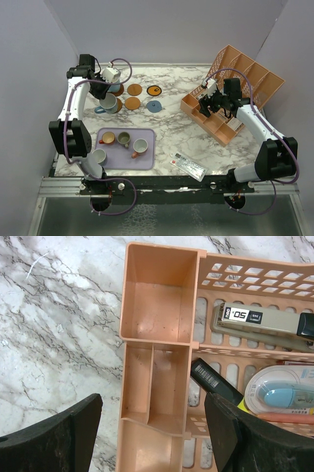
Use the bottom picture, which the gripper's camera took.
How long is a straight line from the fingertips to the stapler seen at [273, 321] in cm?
16.7 cm
